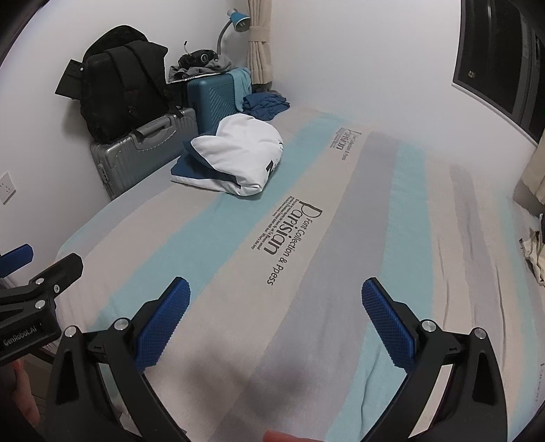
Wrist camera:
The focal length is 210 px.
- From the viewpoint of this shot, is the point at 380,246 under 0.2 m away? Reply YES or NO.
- NO
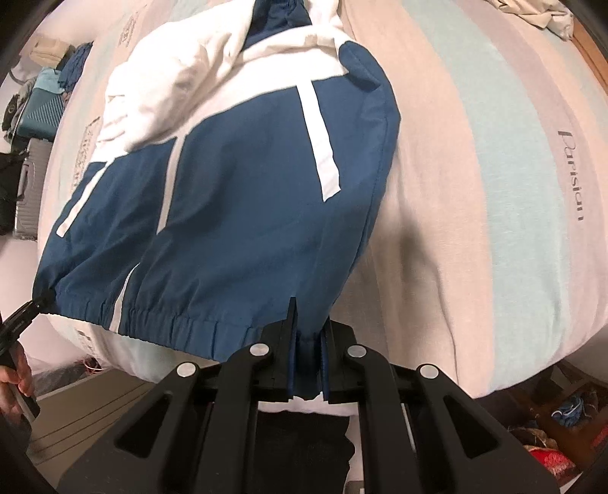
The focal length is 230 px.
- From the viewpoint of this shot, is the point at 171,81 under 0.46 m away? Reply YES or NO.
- YES
